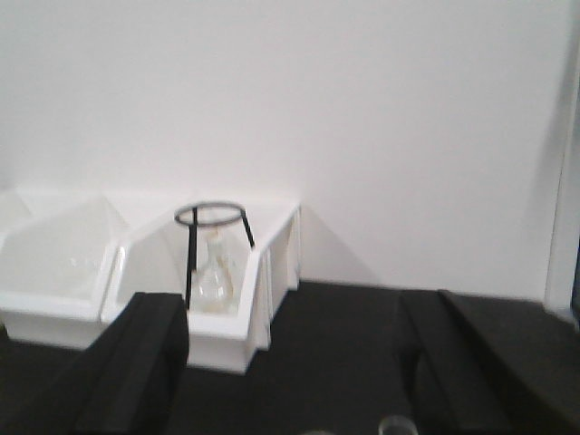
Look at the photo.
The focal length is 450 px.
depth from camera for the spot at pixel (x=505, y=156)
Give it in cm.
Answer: 54 cm.
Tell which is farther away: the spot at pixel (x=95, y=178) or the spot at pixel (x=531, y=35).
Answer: The spot at pixel (x=95, y=178).
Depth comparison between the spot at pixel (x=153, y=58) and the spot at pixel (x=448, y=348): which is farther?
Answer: The spot at pixel (x=153, y=58).
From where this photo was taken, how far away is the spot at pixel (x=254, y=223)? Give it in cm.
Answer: 62 cm.
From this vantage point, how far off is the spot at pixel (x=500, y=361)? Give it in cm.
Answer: 8 cm.
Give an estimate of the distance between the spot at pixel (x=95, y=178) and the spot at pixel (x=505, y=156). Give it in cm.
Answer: 57 cm.
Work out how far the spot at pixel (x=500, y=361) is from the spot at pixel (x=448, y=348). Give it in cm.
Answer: 1 cm.
